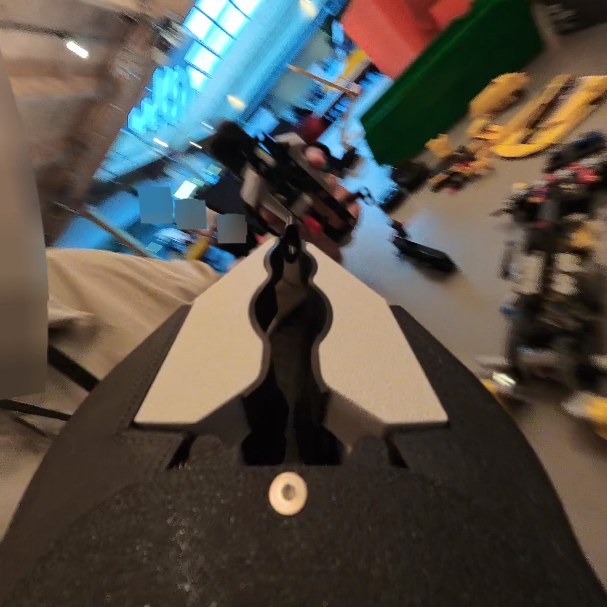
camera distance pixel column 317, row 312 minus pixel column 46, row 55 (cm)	-319.1
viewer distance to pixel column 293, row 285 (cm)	43.2
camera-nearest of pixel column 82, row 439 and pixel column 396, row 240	pixel column 82, row 439
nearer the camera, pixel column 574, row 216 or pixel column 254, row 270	pixel column 254, row 270
